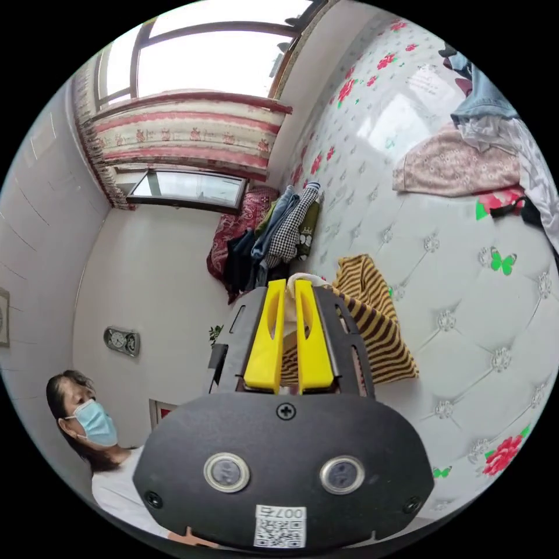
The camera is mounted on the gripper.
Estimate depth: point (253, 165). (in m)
About 1.424 m

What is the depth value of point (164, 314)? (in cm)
About 161.1 cm

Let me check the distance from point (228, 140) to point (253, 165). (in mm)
About 373 mm

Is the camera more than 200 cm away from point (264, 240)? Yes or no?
No

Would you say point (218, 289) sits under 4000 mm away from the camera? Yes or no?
Yes

